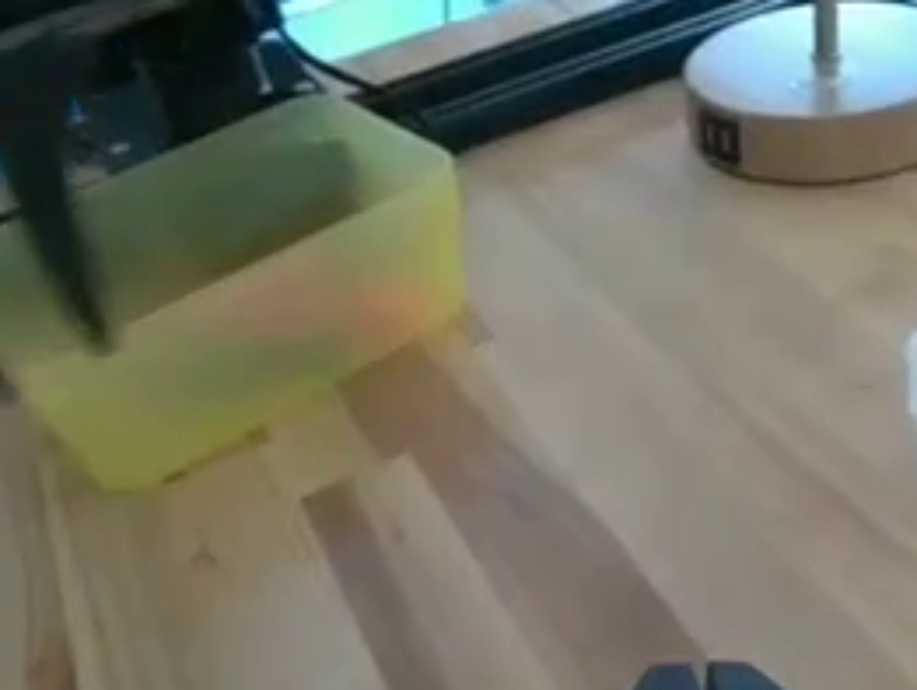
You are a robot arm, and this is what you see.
Input: Set the gripper width for the yellow bin at (x=267, y=313): how wide is it? Answer in mm. Number only.
Output: 180
